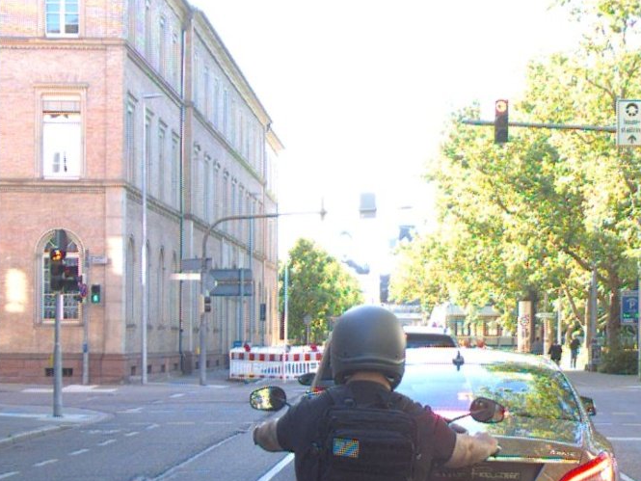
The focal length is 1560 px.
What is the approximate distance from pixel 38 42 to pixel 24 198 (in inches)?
181

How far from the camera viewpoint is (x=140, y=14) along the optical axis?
52.2 m

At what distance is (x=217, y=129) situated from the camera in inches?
2790

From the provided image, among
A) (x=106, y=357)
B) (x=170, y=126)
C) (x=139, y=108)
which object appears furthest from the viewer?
(x=170, y=126)

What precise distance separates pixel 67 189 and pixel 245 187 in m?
31.4

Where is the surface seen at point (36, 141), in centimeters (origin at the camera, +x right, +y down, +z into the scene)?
(-875, -290, 4931)

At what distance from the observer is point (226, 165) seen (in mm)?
73134

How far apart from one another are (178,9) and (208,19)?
2.59 metres

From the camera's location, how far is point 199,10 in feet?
201

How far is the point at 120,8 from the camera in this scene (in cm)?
4938

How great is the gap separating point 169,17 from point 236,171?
64.1ft

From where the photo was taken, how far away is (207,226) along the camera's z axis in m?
65.5

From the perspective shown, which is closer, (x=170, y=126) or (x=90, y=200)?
(x=90, y=200)

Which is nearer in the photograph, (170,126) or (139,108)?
(139,108)

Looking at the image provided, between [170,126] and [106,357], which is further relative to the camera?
[170,126]

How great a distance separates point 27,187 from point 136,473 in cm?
3202

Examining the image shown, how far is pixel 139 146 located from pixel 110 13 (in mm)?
4697

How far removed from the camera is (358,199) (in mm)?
52308

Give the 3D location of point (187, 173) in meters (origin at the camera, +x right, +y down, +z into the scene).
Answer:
(-5.14, -2.46, 61.54)

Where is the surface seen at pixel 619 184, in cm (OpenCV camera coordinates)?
(1057, -189, 5473)

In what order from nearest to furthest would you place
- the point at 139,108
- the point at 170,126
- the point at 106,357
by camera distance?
the point at 106,357 < the point at 139,108 < the point at 170,126

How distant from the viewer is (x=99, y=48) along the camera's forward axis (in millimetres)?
49314

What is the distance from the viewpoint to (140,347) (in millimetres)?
51794
